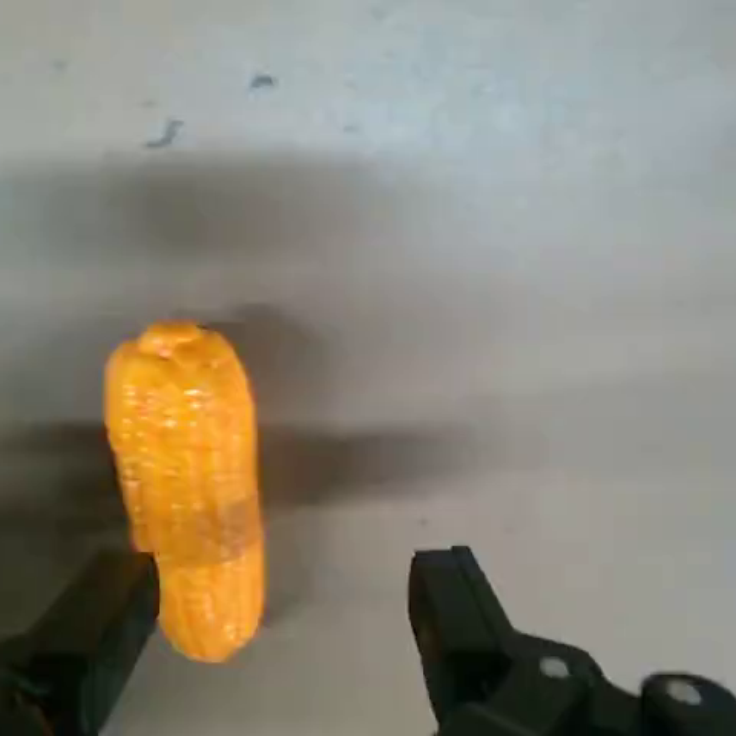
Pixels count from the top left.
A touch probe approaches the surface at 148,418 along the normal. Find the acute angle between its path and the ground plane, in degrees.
78
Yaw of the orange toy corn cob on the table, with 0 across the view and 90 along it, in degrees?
86
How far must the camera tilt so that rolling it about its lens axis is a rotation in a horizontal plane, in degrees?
19
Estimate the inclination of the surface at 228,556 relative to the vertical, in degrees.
58
